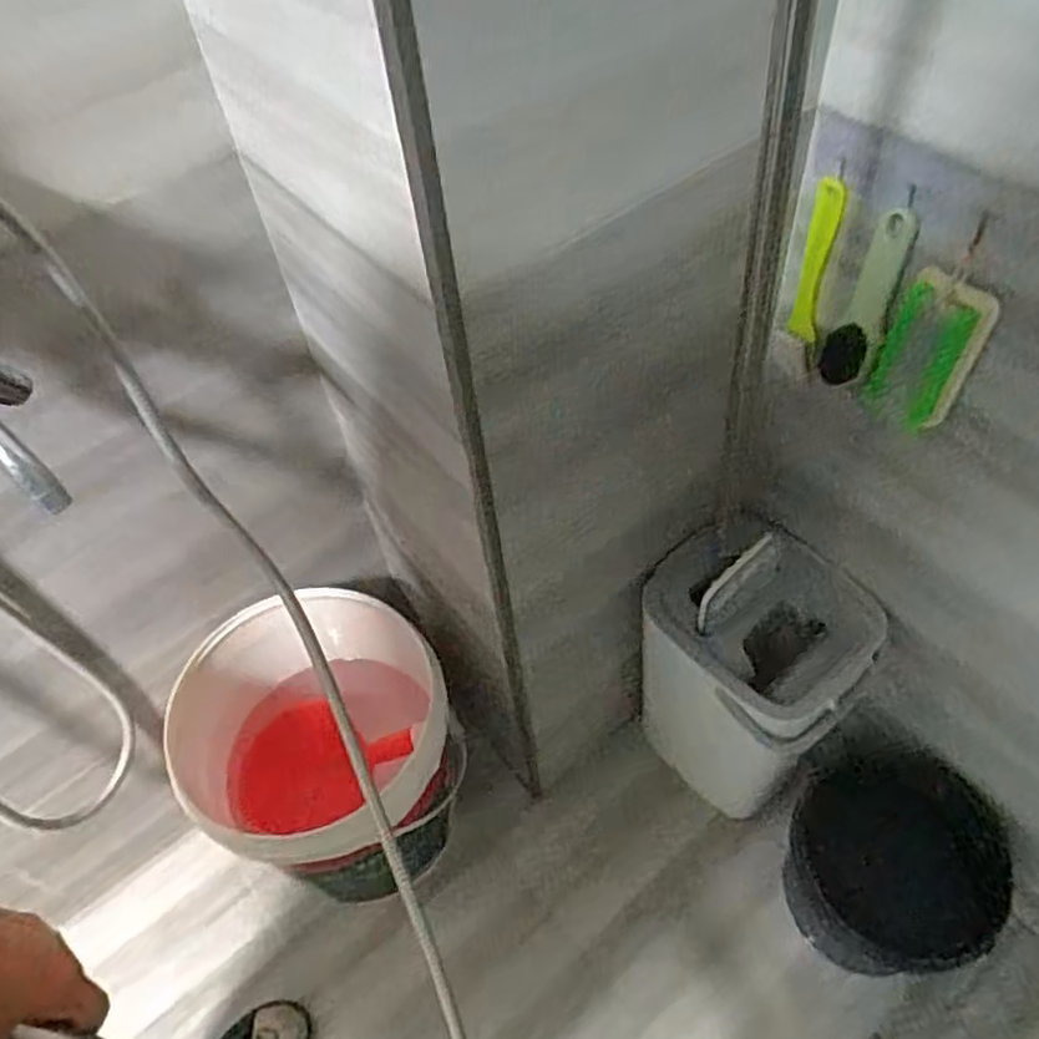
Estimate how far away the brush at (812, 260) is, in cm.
71.4
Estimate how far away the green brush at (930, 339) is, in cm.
67.5
